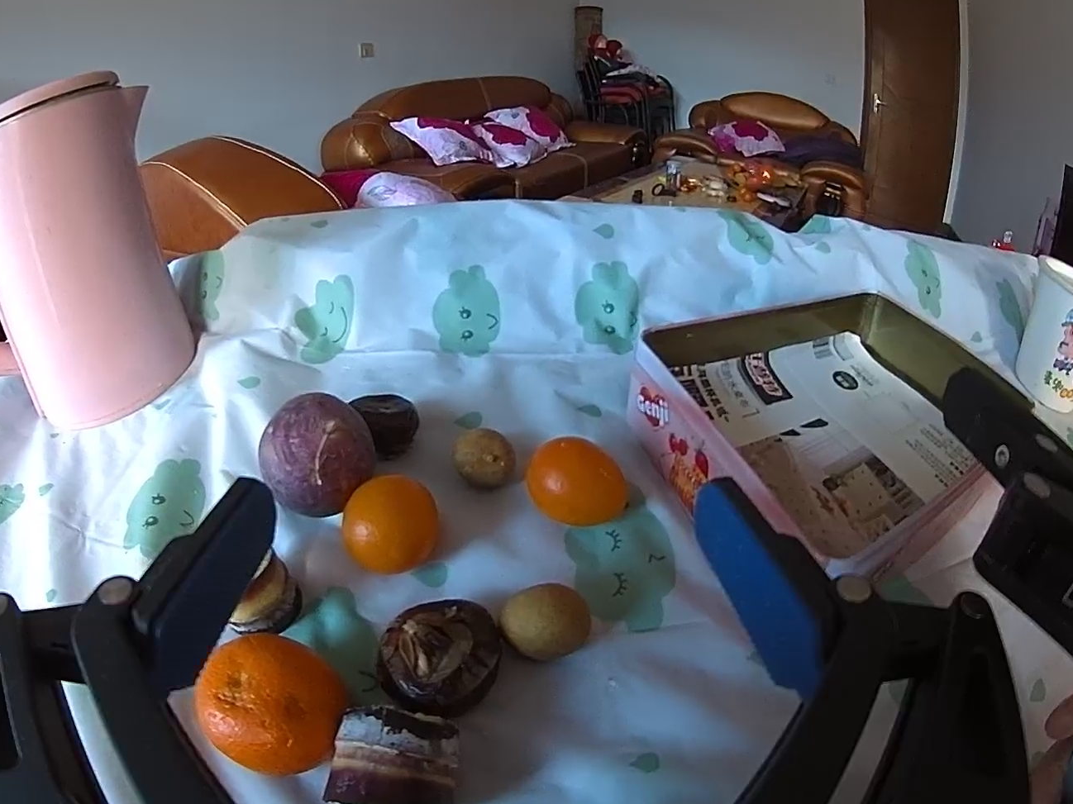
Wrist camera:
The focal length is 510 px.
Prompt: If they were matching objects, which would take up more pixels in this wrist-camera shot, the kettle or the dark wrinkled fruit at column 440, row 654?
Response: The dark wrinkled fruit.

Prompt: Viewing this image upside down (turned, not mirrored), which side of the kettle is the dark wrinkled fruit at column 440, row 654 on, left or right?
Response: Left.

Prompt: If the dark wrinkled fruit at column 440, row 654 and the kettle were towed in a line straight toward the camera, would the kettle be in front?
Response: No.

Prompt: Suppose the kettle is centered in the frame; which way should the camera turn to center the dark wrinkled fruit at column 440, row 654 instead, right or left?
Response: Right.

